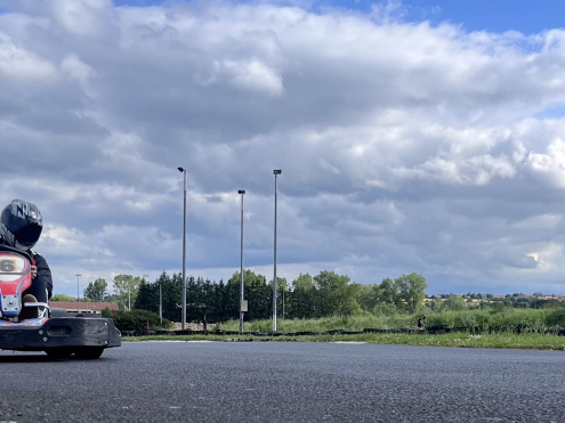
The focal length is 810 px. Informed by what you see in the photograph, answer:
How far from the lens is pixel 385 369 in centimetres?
850

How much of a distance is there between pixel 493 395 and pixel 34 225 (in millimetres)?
8203

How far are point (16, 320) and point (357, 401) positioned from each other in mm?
6725

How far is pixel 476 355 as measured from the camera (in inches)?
516

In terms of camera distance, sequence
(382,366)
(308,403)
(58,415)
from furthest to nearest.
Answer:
(382,366)
(308,403)
(58,415)

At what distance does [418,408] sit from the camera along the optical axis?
474 cm

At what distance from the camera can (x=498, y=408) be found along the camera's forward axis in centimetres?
480

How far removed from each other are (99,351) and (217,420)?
6.97 meters

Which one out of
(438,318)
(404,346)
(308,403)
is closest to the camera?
(308,403)

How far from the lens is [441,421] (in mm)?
4221

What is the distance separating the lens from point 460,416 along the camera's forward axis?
441 centimetres

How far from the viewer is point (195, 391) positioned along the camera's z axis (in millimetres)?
5699

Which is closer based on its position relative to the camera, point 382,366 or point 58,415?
point 58,415

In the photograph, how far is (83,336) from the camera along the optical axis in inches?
405

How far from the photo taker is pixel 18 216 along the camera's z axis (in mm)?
11872

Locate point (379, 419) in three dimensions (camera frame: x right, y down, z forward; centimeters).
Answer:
(51, 110, 431)

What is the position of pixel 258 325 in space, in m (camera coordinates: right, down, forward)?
(-1.70, 8.10, 57.55)

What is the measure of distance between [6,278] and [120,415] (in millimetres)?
7133

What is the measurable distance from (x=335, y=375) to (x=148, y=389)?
7.25 feet

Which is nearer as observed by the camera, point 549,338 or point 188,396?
point 188,396

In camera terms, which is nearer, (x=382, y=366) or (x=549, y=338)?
(x=382, y=366)

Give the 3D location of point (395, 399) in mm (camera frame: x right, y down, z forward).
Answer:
(732, 1222, 5264)

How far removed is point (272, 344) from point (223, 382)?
14.3m
